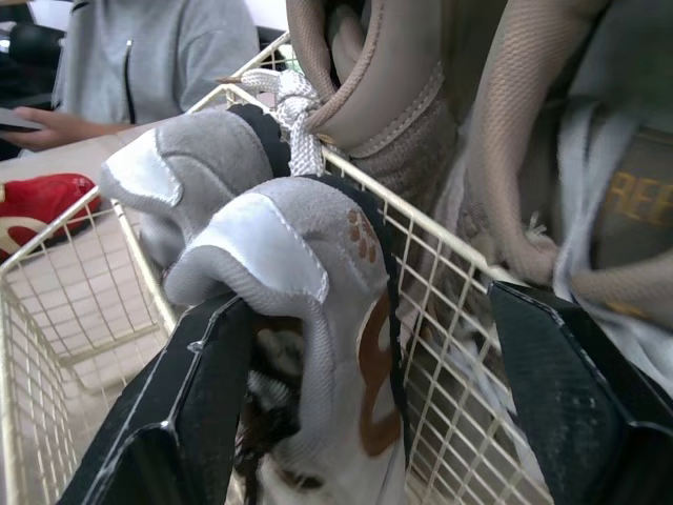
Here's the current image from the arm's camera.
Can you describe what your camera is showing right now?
Your black gripper is reaching down around a grey and white shoe in a wire basket, with brown shoes beside it, a red item off to the left and a person in a grey top in the background.
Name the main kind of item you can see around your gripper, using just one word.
Shoes
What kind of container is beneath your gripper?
A cream-coloured wire basket
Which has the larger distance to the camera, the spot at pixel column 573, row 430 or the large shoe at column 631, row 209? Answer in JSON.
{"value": "large shoe at column 631, row 209"}
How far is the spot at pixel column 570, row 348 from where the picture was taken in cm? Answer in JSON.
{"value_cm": 6.9}
